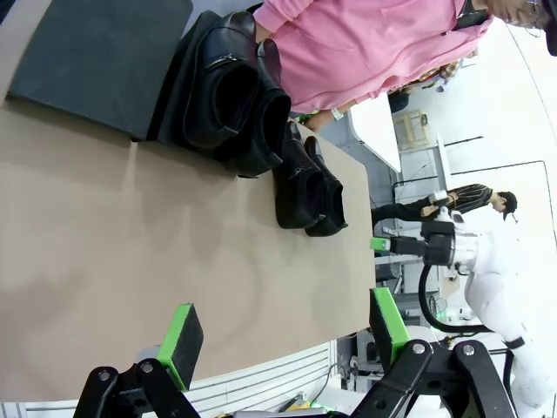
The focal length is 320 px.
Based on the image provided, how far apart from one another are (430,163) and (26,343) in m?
4.862

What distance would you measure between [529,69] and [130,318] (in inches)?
203.99

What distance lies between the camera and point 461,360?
0.252ft

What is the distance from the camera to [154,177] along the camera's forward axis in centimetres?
48.1

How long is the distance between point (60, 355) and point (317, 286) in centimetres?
61.7

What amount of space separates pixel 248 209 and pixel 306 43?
1.349ft

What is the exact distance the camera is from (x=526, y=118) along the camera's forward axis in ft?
10.740

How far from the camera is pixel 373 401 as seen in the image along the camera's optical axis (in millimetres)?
69

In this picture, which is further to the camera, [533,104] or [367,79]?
[533,104]

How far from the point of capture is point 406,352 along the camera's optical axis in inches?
3.36

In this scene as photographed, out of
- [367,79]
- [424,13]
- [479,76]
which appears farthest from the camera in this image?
[479,76]

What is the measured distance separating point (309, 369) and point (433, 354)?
0.967m

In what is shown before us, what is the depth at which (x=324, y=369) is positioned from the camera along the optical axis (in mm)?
997

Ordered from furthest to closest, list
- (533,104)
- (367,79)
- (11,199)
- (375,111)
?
(533,104) → (375,111) → (367,79) → (11,199)

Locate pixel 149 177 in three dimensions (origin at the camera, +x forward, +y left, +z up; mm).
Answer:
(473, 208, 59)

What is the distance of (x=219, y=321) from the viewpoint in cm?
53.9

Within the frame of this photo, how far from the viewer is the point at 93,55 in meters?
0.325

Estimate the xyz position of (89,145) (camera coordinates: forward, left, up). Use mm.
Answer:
(395, 277, 99)

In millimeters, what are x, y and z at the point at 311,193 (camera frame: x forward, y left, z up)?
(698, -68, 46)

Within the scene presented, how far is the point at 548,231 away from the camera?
2.989 metres

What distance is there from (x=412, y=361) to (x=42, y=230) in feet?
1.397

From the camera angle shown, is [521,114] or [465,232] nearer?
[465,232]

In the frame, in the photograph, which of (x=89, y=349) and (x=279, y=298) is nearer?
(x=89, y=349)
